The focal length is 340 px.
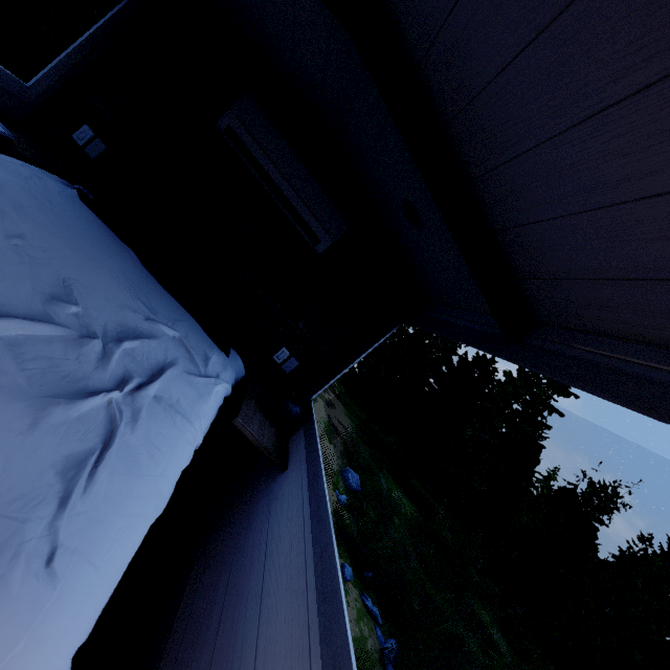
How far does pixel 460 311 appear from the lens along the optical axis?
2098mm

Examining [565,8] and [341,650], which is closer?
[565,8]

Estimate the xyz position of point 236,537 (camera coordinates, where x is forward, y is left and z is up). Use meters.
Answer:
(1.76, 0.52, -1.06)

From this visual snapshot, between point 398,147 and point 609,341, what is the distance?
1.25 m

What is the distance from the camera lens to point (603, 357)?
43.3 inches

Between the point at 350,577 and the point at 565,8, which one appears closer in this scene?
the point at 565,8

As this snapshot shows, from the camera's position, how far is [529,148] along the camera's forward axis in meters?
0.98

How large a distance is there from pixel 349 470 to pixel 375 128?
57.9 feet

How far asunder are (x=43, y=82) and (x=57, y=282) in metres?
1.84

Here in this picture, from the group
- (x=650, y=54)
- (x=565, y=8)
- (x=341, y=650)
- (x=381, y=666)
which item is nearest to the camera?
(x=650, y=54)

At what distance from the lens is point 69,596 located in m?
0.64

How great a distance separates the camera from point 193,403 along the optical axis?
149 cm

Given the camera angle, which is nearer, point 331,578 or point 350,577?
point 331,578

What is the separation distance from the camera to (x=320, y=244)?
2494 mm

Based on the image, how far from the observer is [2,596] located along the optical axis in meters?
0.56

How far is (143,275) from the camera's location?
209 cm

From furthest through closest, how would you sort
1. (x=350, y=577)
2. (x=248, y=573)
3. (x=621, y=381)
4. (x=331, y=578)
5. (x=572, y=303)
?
(x=350, y=577) → (x=248, y=573) → (x=572, y=303) → (x=331, y=578) → (x=621, y=381)

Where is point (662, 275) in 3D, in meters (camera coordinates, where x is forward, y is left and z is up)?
(0.85, -0.83, 0.15)

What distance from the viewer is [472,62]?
0.99m

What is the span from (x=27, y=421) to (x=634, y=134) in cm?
152

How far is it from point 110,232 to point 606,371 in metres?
2.62

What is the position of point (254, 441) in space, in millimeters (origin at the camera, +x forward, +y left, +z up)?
(1942, 464, -616)

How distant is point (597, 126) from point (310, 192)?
188 centimetres
